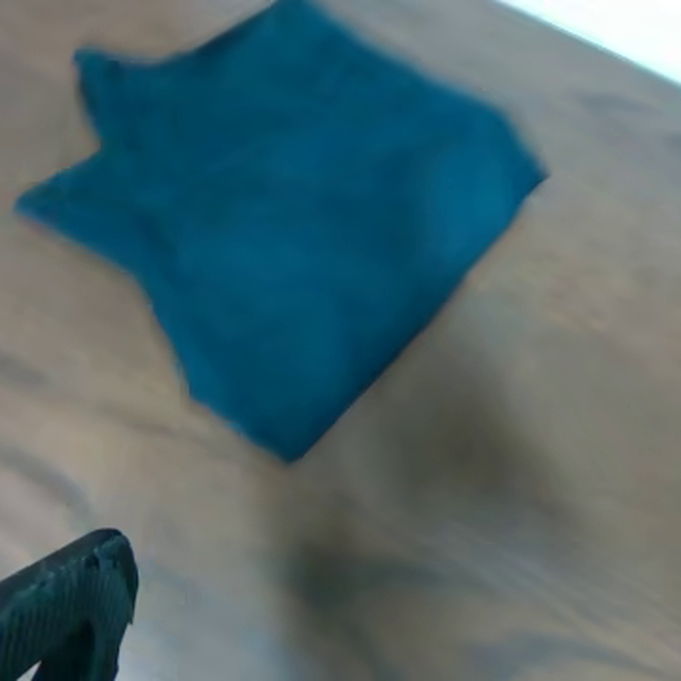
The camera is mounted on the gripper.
whats the distance gripper tips -> the navy fabric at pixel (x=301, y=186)
Tell me briefly.
Answer:
Something like 32.6 cm.
